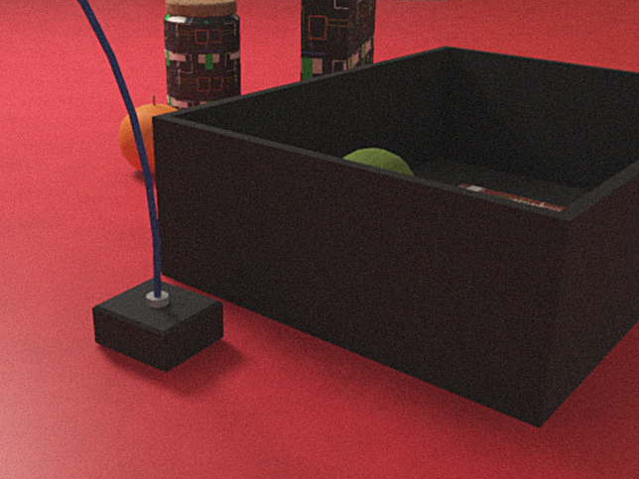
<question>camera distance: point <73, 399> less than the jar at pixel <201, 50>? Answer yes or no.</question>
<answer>Yes</answer>
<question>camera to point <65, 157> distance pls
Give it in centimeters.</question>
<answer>87.8 cm</answer>
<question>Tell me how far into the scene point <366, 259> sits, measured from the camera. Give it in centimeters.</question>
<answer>48.6 cm</answer>
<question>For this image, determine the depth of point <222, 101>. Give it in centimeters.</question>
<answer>61.2 cm</answer>
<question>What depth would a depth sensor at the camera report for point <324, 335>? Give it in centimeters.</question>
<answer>52.6 cm</answer>
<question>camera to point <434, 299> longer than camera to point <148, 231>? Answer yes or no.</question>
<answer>No</answer>
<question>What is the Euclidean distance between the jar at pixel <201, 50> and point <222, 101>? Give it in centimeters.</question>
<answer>31.6 cm</answer>
